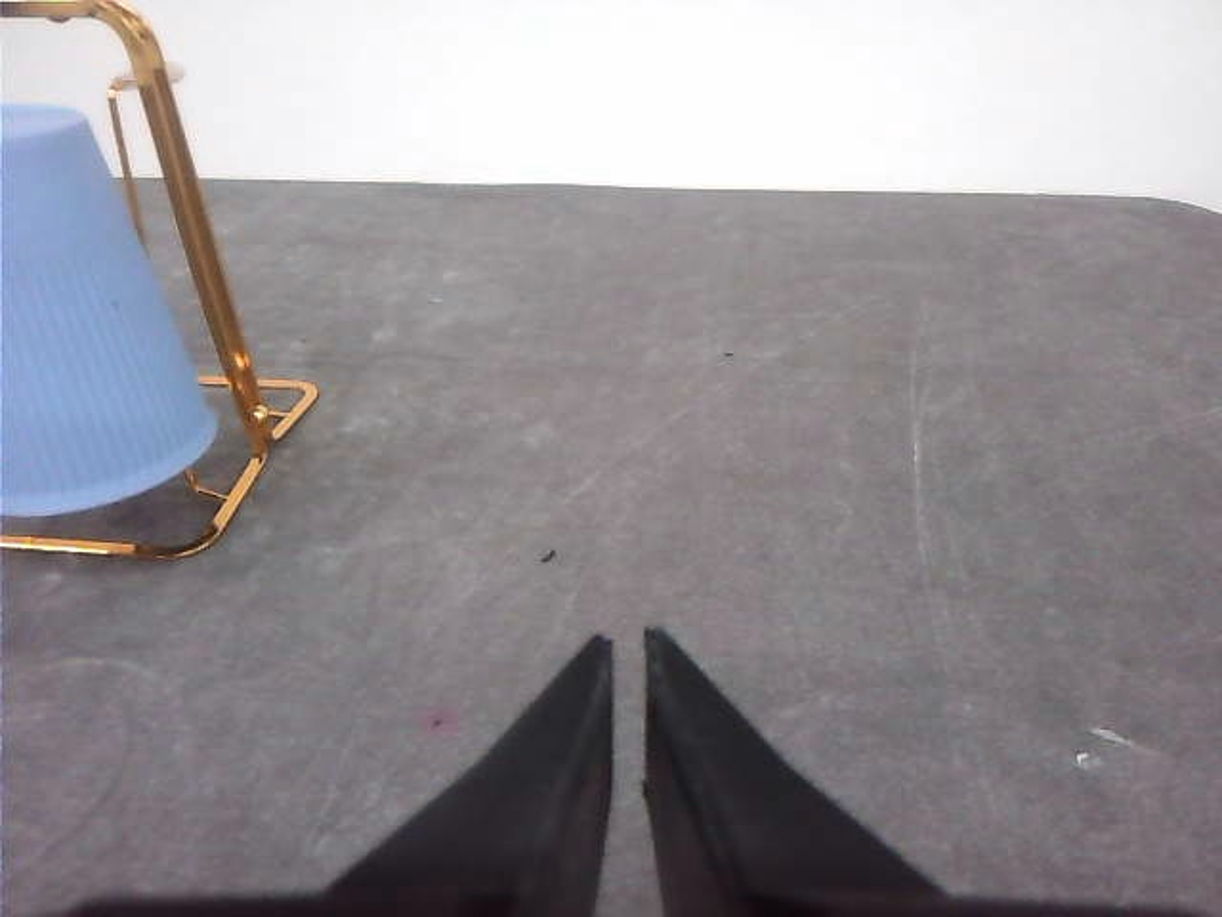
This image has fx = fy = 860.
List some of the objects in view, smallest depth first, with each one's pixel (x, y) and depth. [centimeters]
blue lamp shade: [102, 402]; 26.5 cm
gold metal stand: [264, 426]; 35.8 cm

